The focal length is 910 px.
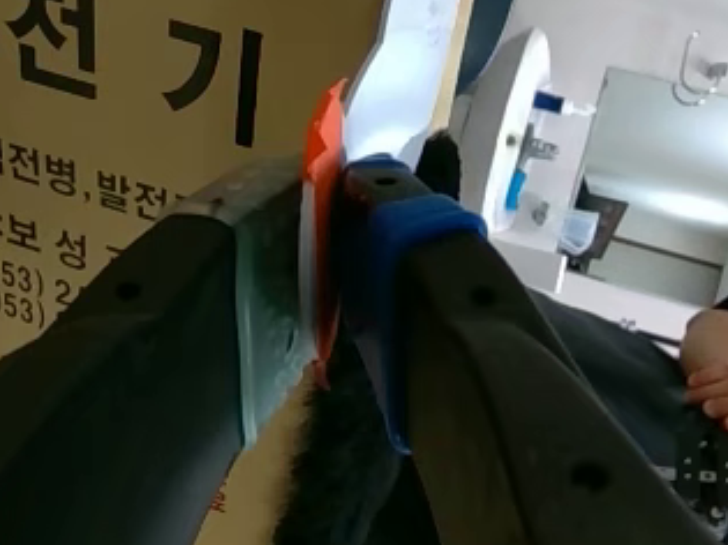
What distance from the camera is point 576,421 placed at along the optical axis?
7.0 centimetres

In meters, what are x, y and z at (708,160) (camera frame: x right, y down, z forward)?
(1.098, -0.355, 2.806)

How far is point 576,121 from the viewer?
106.76 inches

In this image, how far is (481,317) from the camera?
0.08 meters

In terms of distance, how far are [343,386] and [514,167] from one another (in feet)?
8.26

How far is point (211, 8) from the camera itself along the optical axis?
0.14 meters

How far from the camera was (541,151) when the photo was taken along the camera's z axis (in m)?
2.71

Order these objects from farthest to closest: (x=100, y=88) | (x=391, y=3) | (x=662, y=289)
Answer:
(x=662, y=289)
(x=100, y=88)
(x=391, y=3)

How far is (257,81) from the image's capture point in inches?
5.53

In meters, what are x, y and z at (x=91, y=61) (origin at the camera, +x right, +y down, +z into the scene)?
(-0.045, -0.035, 0.149)

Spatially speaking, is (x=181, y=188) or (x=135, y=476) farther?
(x=181, y=188)

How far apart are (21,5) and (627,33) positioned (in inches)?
108.71

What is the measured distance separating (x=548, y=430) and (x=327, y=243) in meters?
0.05

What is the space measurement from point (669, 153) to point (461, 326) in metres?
2.94

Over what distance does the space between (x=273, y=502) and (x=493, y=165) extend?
2338 mm

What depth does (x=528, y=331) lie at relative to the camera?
8.2 centimetres

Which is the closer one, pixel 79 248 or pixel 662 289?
pixel 79 248

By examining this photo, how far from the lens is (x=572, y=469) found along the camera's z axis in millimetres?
66

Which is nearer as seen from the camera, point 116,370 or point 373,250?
point 116,370

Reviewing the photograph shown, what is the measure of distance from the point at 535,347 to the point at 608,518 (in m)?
0.02

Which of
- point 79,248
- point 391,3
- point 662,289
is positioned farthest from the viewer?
point 662,289

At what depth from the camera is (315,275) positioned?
4.37 inches

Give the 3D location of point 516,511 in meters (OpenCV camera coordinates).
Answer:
(0.011, 0.016, 0.064)
